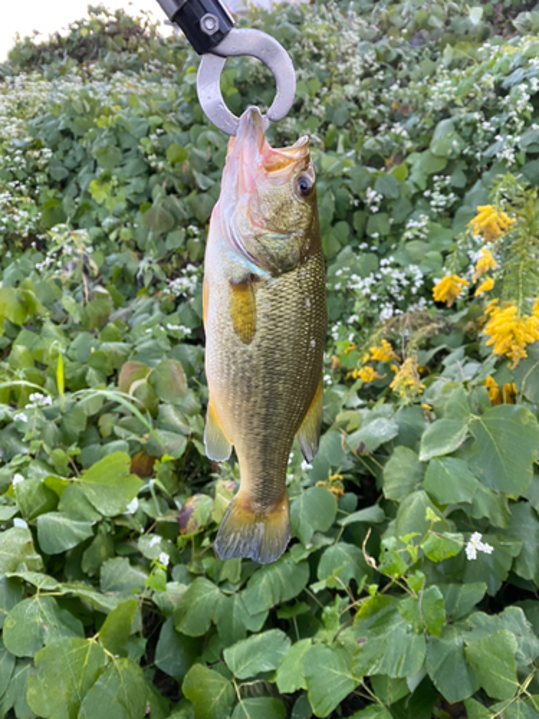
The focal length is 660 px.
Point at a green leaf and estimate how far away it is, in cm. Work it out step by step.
Position in the image: (387, 642)
Opposite edges: (367, 600), (403, 676)
Apparent span = √((403 - 367)² + (676 - 600)²) = 84 px
True span ≈ 8.2 cm
Distance = focal length · true span / apparent span = 660 · 8.2 / 84 = 64.4 cm
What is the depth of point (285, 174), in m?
0.453
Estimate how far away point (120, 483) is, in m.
0.828
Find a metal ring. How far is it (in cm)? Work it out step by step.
Position in the image: (256, 51)
Opposite edges: (200, 102), (288, 53)
Apparent span = √((288 - 200)² + (102 - 53)²) = 101 px
True span ≈ 6.1 cm
Distance = focal length · true span / apparent span = 660 · 6.1 / 101 = 39.9 cm
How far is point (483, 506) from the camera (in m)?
0.738
